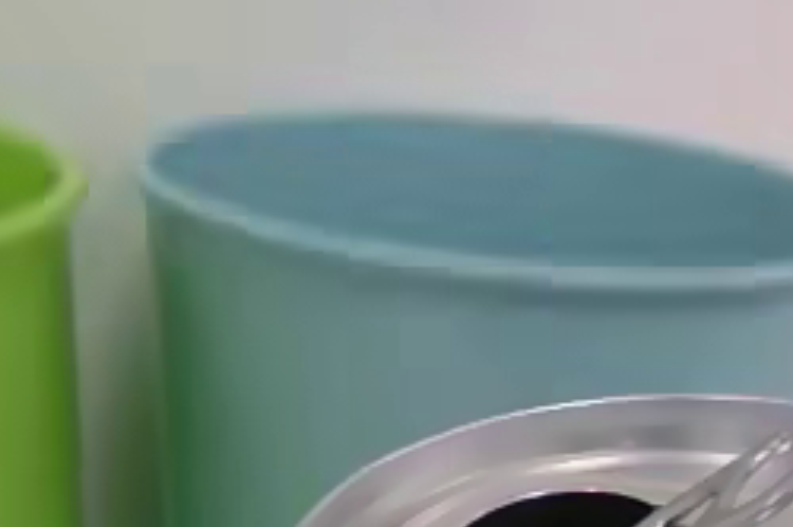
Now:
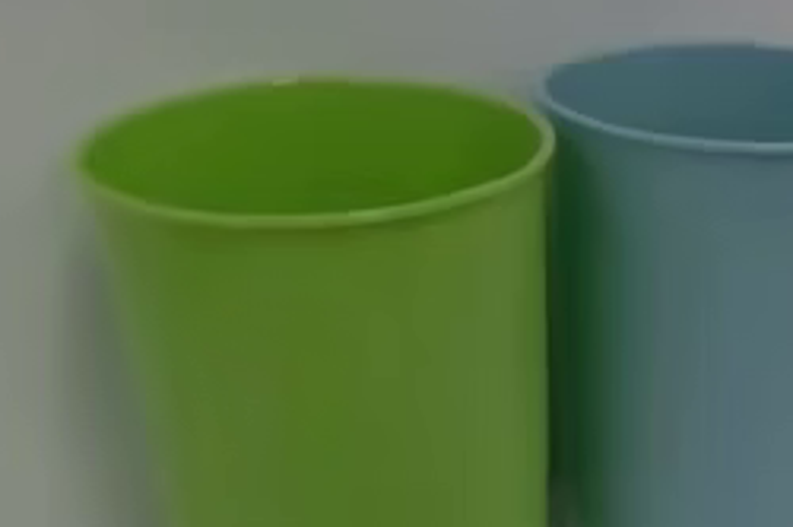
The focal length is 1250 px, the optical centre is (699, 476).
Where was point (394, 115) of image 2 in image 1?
out of view
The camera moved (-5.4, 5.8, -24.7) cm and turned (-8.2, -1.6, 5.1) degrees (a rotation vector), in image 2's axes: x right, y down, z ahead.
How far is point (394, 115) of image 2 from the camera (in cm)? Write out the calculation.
In image 1: out of view, so can't triangulate
Estimated depth ≈ 51.0 cm
